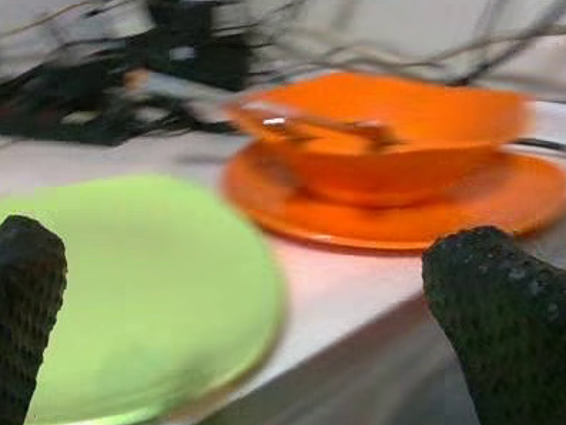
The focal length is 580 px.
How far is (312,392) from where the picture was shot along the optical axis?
0.734ft

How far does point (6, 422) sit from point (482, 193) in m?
0.349

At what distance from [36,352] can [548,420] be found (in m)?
0.070

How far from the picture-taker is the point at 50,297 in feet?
0.291

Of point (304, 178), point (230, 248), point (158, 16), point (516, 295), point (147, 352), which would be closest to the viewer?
point (516, 295)

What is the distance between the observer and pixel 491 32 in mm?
517

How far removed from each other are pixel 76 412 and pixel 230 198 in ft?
0.656

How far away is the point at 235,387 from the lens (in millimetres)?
221

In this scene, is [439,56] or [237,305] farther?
[439,56]

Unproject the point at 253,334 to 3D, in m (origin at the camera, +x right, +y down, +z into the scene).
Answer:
(-0.013, 0.051, 0.242)

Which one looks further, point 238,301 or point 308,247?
point 308,247

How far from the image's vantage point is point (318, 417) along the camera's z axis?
21.3 centimetres

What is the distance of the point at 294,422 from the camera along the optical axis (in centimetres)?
20.9

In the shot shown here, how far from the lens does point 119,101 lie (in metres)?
0.527

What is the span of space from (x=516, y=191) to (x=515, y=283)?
1.035ft

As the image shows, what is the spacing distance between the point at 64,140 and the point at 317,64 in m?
0.301

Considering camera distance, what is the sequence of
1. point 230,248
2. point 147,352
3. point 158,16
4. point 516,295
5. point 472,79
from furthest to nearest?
point 158,16 > point 472,79 > point 230,248 > point 147,352 > point 516,295

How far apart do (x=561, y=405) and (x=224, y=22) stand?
64.7cm

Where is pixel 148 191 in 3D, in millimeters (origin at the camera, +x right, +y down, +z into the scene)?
(-88, -13, 365)

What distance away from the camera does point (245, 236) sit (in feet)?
1.037

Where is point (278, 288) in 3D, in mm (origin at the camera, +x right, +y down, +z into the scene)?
(-3, 36, 273)

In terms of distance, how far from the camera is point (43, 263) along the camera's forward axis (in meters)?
0.085

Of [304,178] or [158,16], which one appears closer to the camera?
[304,178]
